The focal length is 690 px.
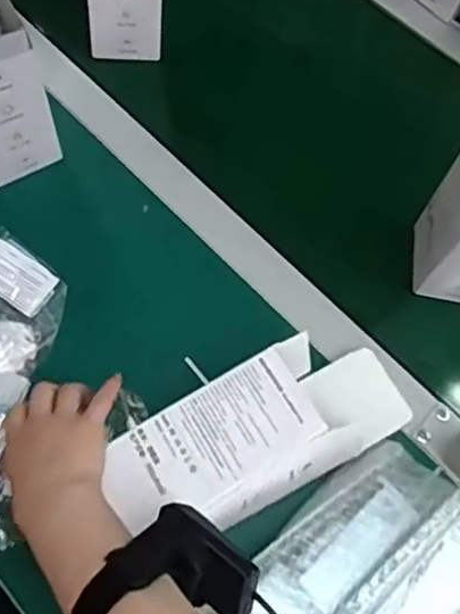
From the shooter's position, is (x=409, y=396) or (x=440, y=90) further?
(x=440, y=90)

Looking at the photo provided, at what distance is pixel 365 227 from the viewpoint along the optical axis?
82.4cm

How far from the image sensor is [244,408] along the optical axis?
0.503 m

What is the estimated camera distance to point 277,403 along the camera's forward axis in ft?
1.657

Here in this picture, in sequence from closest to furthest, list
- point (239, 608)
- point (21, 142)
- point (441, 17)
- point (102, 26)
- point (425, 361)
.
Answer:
point (239, 608) → point (21, 142) → point (102, 26) → point (441, 17) → point (425, 361)

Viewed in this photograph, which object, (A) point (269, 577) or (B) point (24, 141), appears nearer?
(A) point (269, 577)

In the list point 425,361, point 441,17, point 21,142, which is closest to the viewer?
point 21,142

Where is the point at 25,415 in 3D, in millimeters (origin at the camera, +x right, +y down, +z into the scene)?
(-149, 78, 509)

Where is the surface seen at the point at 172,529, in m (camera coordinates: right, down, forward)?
(-0.032, 0.119, 0.389)

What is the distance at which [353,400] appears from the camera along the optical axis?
57.5 cm

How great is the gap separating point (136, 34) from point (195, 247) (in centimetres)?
22.7

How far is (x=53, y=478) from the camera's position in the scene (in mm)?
446

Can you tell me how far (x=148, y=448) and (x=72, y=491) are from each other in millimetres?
73

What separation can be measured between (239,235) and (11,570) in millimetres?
327

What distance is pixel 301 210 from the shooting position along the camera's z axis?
850 millimetres

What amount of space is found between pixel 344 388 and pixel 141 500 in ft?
0.637

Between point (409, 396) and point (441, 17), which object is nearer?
point (409, 396)

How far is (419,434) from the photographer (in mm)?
586

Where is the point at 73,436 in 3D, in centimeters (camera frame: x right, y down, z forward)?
(-10.7, 8.7, 48.1)

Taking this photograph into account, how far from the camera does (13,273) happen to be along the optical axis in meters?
0.586

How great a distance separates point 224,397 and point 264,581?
120mm

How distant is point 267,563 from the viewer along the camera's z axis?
48.9 centimetres

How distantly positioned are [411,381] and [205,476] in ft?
0.689
